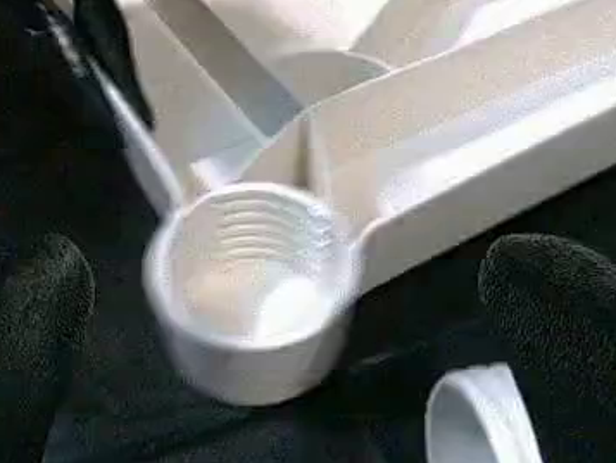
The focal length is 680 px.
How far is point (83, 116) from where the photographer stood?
269 mm

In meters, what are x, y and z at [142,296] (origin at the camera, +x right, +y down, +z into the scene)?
(-0.054, 0.021, 0.216)

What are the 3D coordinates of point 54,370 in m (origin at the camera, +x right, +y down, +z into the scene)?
(-0.032, 0.017, 0.083)

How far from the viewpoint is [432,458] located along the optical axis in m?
0.186

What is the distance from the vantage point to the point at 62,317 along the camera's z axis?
86mm

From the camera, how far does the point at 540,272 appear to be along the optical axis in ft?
0.293

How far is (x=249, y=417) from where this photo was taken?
194 mm

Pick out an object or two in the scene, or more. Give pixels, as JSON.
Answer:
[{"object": "threaded corner socket", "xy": [247, 280]}]

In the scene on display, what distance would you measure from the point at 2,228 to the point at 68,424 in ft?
0.258

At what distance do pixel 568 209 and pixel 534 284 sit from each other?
17.7 cm

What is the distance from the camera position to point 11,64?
0.286 meters

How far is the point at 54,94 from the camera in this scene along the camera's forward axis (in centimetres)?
27.6

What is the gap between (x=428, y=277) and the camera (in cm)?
22.9
